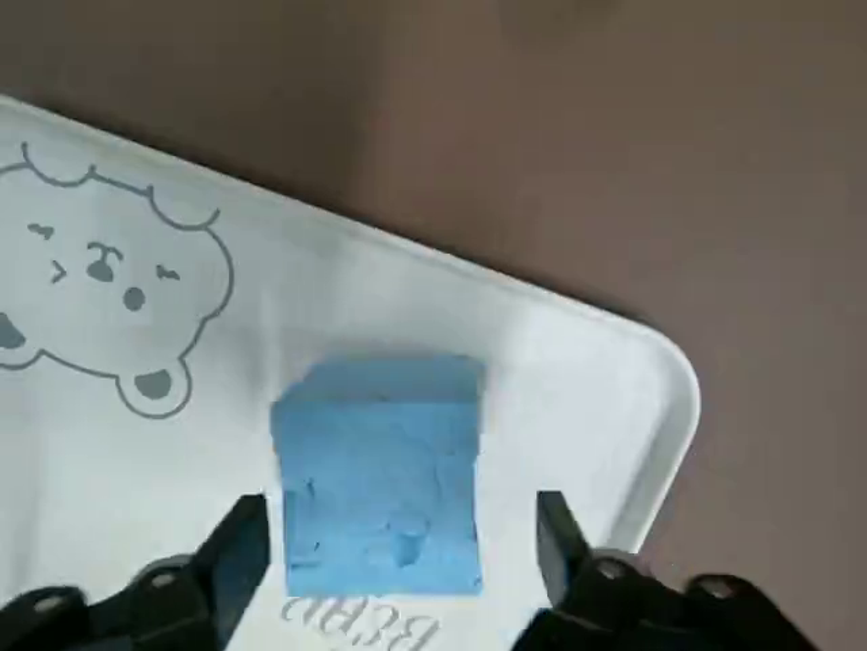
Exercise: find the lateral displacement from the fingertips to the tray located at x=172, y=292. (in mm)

92 to the left

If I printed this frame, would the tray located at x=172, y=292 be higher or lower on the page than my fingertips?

higher

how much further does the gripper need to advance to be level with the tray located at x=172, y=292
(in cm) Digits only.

5.1

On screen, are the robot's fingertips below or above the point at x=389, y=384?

below

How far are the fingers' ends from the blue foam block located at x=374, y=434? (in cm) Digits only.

2.8

